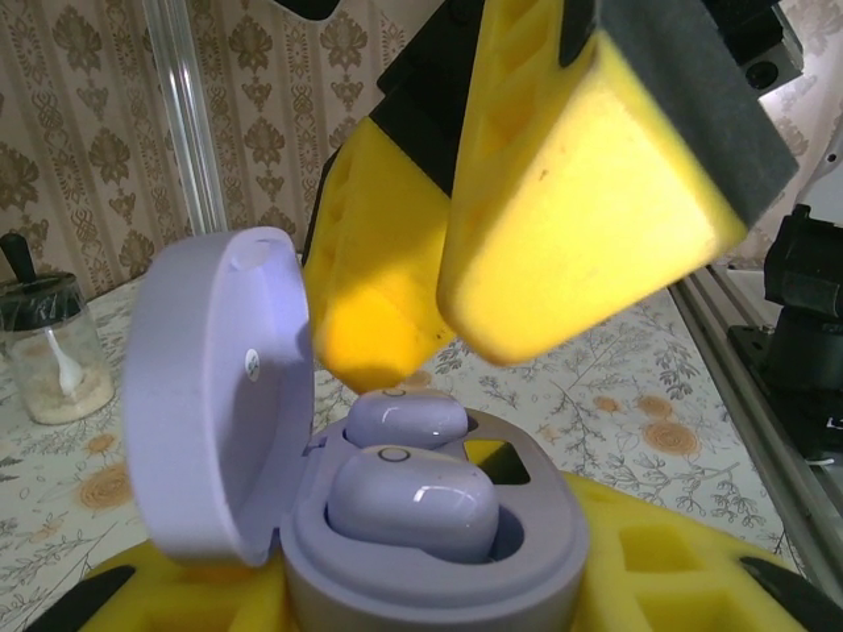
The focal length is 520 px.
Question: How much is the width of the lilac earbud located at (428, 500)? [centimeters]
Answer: 1.2

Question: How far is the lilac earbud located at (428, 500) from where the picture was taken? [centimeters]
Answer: 5.8

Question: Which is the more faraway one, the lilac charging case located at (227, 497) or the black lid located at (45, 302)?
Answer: black lid

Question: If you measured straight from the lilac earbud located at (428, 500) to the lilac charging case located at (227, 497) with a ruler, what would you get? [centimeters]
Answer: 2.2

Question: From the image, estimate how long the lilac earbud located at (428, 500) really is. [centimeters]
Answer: 2.0

